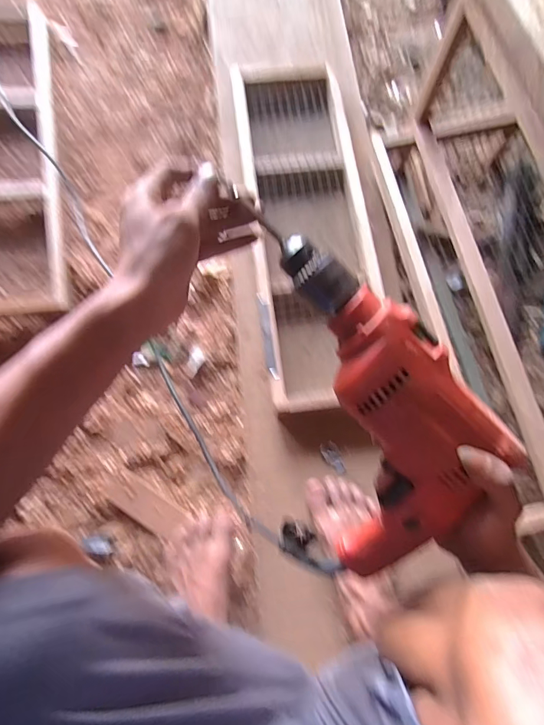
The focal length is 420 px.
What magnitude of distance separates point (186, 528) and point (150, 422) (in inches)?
6.64

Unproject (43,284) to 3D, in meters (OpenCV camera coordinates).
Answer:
(-0.380, -0.130, 0.699)

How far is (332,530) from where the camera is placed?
0.564 meters

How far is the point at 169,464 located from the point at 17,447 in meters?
0.424

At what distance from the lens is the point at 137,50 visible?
86.5 cm

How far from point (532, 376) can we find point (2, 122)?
3.385 ft

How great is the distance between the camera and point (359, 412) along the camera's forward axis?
1.031 ft

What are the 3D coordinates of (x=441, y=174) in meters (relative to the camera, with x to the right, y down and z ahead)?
(0.269, -0.298, 0.667)

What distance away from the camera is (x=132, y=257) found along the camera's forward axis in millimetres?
273

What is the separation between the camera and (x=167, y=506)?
2.052 feet

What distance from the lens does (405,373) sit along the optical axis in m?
0.295

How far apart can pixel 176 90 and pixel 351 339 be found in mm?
788

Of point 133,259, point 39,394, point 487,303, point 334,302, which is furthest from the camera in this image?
point 487,303

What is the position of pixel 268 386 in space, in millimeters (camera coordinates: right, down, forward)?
(-6, 37, 633)

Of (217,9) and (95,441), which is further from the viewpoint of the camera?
(217,9)

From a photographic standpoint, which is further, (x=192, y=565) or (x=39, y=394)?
(x=192, y=565)

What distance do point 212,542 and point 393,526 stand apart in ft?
1.096

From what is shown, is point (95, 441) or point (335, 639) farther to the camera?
point (95, 441)

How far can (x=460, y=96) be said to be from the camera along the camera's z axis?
34.77 inches

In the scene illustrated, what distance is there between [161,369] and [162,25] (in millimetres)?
746

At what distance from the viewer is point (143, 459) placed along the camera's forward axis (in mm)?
649

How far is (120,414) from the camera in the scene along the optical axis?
0.671 metres

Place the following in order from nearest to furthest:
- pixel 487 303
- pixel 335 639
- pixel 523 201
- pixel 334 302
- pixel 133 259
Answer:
pixel 133 259 < pixel 334 302 < pixel 335 639 < pixel 487 303 < pixel 523 201
